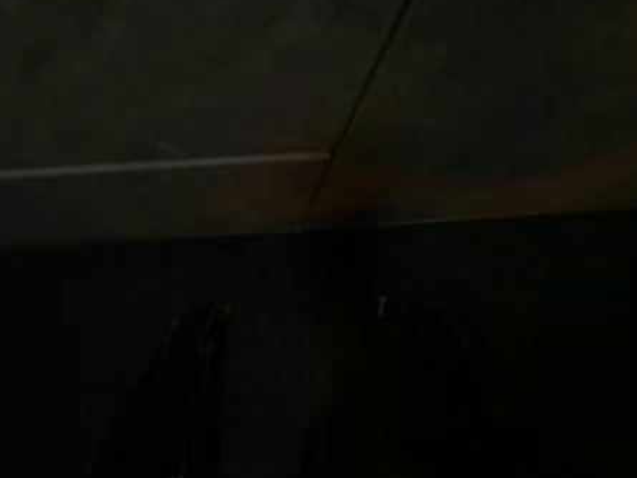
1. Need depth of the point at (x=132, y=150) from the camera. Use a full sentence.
From the lens, the point at (x=132, y=150) is about 11.8 inches away.
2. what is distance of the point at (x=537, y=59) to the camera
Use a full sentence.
The camera is separated from the point at (x=537, y=59) by 9.7 inches.
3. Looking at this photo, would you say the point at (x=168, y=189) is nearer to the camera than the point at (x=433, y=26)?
no
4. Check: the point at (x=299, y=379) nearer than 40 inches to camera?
yes
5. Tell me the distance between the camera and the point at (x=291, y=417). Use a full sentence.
Seen from the camera, the point at (x=291, y=417) lies at a depth of 24.4 inches.
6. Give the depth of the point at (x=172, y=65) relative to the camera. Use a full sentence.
Looking through the camera, the point at (x=172, y=65) is about 8.3 inches away.
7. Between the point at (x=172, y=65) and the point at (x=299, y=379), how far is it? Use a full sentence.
Measured point to point, the point at (x=299, y=379) and the point at (x=172, y=65) are 18.5 inches apart.
